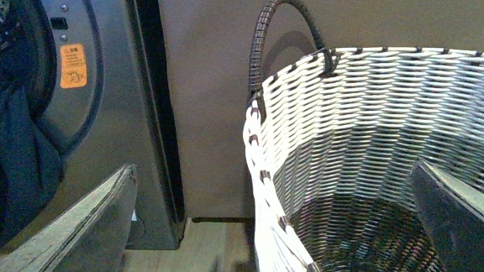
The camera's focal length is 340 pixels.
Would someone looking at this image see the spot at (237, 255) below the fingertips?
Yep
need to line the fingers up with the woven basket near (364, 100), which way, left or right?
right
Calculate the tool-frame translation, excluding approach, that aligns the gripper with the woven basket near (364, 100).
Right by 15.9 cm; down by 15.9 cm
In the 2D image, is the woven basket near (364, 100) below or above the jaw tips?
Above
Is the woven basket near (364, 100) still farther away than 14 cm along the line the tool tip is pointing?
Yep
